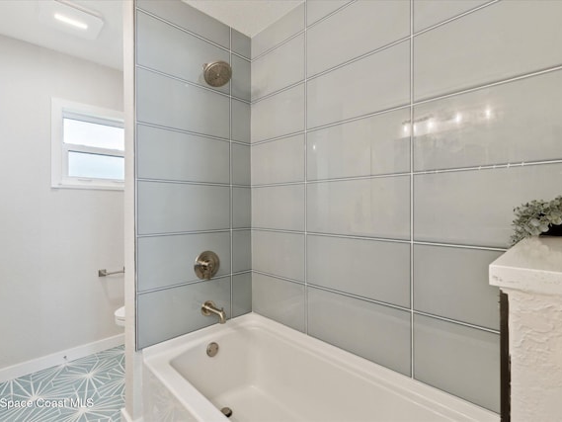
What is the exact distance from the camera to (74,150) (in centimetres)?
219

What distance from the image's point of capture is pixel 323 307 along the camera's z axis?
1.38m

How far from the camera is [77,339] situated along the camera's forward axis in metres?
2.18

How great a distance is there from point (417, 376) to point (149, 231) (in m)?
1.33

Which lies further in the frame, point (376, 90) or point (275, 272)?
point (275, 272)

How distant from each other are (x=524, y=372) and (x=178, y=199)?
1396 mm

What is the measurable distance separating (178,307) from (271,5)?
1.72 m

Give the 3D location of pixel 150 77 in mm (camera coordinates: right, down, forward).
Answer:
(-649, -662, 1323)

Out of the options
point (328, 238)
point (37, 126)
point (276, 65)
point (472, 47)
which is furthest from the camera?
point (37, 126)

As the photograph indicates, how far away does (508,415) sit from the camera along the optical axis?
0.37 meters

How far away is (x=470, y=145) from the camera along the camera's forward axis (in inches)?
37.2

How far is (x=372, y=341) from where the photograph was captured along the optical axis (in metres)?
1.19

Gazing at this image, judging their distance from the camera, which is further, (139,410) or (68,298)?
(68,298)

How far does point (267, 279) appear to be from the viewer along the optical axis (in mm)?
1666

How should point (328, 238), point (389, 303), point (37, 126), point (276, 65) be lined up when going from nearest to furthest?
point (389, 303) → point (328, 238) → point (276, 65) → point (37, 126)

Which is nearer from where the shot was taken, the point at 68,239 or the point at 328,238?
the point at 328,238

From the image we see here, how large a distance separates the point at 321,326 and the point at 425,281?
1.92 feet

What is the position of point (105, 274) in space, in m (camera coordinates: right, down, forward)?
(-1.51, 0.54, 2.28)

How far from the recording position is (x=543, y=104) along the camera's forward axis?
0.83m

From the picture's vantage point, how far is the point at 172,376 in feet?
3.77

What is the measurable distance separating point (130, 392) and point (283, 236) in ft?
3.54

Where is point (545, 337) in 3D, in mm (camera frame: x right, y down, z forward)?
(318, 152, 331)

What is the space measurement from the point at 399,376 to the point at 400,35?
138cm
